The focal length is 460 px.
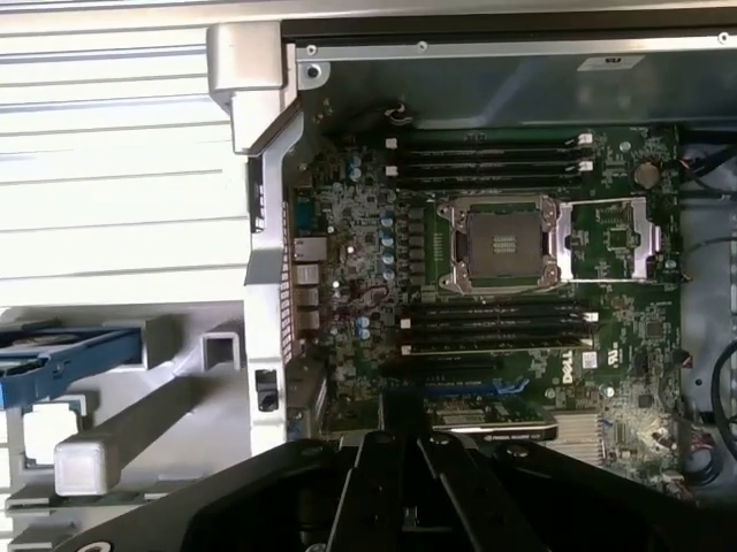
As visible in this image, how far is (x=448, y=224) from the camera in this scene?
354 millimetres

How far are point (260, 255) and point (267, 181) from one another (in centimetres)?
3.6

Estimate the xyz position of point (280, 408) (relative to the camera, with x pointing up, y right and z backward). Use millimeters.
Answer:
(-59, -41, -211)

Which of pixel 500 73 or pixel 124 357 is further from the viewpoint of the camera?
pixel 124 357

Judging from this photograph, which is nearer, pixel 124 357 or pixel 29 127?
pixel 124 357

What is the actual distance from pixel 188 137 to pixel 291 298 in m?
0.168

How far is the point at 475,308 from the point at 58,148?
0.364 meters

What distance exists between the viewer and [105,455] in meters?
0.239

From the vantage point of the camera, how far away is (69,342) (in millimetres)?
295

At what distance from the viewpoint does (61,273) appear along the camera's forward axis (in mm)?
375

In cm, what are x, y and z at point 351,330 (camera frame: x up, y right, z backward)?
(-3.8, -1.4, -35.6)

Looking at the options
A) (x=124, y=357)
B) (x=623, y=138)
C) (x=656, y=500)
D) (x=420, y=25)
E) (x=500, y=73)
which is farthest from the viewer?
(x=623, y=138)

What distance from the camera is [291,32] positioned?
20.2 centimetres

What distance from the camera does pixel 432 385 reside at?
0.361m

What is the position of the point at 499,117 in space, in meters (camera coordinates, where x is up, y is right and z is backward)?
(0.121, 0.096, -0.336)

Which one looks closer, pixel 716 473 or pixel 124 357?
pixel 124 357

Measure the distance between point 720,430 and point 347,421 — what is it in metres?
0.297

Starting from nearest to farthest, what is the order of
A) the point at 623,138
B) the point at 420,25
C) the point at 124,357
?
1. the point at 420,25
2. the point at 124,357
3. the point at 623,138

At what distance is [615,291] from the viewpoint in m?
0.360

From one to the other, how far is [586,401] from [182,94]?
41.1cm

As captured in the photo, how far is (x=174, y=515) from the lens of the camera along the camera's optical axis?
8.4cm

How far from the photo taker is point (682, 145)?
0.368 metres

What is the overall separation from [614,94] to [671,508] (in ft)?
0.926
